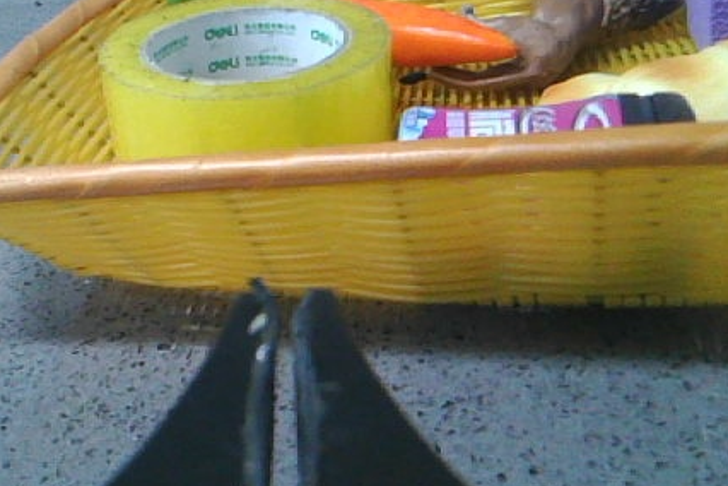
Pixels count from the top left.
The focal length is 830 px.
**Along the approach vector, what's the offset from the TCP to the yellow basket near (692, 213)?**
approx. 7.0cm

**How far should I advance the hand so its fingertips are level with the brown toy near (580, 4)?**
approx. 26.2cm

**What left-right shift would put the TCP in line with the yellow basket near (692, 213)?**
9.4cm to the right

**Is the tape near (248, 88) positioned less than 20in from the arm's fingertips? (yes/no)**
yes

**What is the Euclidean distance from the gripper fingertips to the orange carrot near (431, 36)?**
approx. 25.9cm

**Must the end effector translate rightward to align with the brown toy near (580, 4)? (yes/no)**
yes

